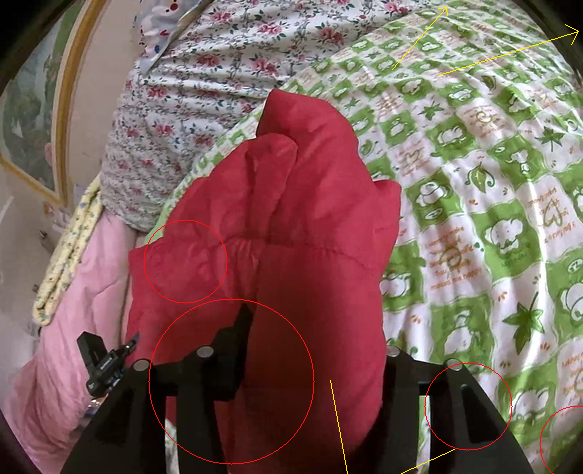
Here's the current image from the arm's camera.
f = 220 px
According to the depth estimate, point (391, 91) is 200 millimeters from the camera.
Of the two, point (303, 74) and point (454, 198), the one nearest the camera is point (454, 198).
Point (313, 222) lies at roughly 101 millimeters from the camera.
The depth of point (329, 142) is 129 millimeters.
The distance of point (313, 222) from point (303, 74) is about 387 millimeters.
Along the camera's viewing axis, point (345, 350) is 70 millimeters out.
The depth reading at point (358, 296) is 82 millimeters.
